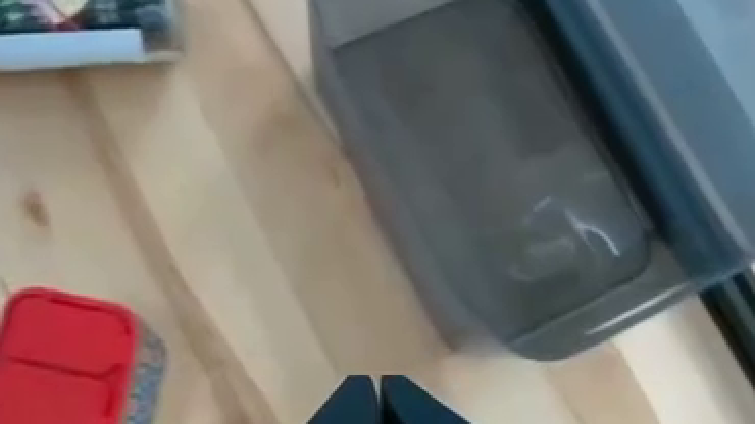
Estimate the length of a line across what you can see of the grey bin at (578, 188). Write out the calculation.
Real span ≈ 15.5 cm
Edge pixels: (368, 194), (682, 17)
Span in the image = √((682 − 368)² + (194 − 17)²) = 360 px
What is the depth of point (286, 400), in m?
0.310
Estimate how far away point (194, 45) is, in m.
0.340
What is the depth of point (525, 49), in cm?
35.5
